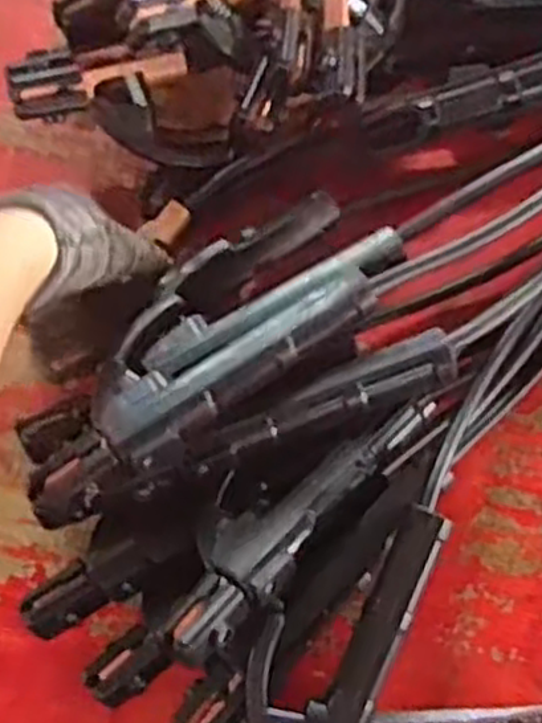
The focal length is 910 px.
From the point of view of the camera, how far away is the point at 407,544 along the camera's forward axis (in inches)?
17.91

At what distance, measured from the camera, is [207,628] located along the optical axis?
0.433m

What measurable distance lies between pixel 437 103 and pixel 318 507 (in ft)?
0.896

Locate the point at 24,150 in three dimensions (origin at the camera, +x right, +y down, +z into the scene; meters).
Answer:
(-0.165, -0.139, 0.661)

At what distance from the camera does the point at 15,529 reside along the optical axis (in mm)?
561

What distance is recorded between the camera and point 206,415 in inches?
18.50

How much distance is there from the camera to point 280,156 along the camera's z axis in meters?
0.622

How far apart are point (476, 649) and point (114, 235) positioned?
0.308m

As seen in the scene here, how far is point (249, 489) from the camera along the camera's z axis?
51.2cm

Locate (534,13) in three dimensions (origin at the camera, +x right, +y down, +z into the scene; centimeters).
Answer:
(17.2, -22.2, 61.9)

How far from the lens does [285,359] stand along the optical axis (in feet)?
1.570

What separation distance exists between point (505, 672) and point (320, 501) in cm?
15.8

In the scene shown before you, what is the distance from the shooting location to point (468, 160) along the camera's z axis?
62.7 centimetres

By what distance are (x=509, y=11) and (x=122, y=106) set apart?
0.255m

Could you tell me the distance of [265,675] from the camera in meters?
0.447

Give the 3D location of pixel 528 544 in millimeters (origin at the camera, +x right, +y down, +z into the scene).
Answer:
(155, 110, 530)

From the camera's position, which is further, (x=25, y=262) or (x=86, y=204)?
(x=86, y=204)

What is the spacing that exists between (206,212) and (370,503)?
221 millimetres

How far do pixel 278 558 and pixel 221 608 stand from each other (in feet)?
0.125
